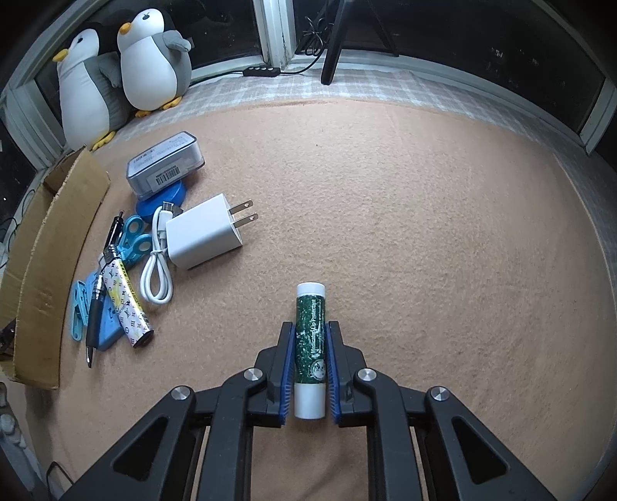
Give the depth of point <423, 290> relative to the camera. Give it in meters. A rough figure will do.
~0.14 metres
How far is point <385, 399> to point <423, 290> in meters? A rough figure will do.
~0.09 metres
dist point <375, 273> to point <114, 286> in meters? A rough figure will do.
~0.18 metres
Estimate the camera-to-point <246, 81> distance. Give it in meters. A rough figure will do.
~0.28 metres
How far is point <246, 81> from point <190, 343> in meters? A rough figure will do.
~0.38 metres
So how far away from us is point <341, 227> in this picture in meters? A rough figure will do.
~0.16 metres
